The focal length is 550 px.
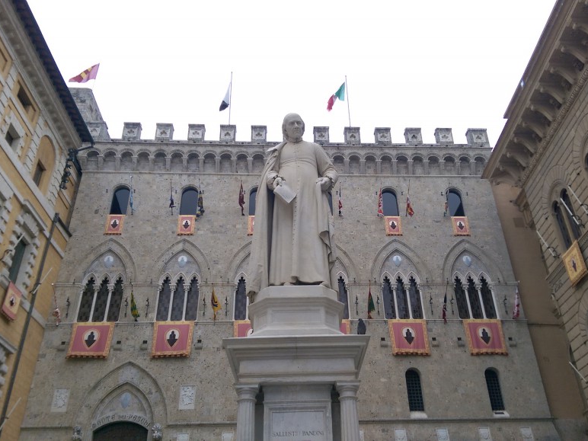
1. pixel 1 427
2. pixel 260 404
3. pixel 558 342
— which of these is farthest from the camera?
pixel 558 342

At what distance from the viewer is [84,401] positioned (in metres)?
18.6

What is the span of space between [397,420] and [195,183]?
12647 millimetres

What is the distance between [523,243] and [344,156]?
27.7 ft

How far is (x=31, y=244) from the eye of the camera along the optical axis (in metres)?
19.4

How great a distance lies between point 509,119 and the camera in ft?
61.4

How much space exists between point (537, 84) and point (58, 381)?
60.8 ft

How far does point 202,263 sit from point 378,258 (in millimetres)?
6945

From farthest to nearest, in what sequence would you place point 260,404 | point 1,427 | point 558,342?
1. point 558,342
2. point 1,427
3. point 260,404

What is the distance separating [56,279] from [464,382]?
51.3 feet

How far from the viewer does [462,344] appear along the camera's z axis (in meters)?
19.9

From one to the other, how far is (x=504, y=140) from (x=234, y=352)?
631 inches

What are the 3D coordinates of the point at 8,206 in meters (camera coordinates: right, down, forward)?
(-9.16, -0.46, 17.81)

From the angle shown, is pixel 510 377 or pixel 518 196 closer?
pixel 510 377

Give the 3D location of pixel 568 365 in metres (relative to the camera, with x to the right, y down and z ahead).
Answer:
(10.21, 5.38, 19.97)

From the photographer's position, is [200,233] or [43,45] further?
[200,233]

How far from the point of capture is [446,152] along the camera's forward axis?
24416 mm

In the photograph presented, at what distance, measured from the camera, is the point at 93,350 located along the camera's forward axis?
63.7 feet

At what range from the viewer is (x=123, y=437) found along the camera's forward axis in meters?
18.2

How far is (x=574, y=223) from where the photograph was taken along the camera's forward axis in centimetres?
1641

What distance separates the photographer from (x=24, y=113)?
751 inches

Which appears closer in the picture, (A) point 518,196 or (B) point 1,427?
(B) point 1,427

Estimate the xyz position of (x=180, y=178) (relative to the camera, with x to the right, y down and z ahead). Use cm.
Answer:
(-490, -182, 2384)
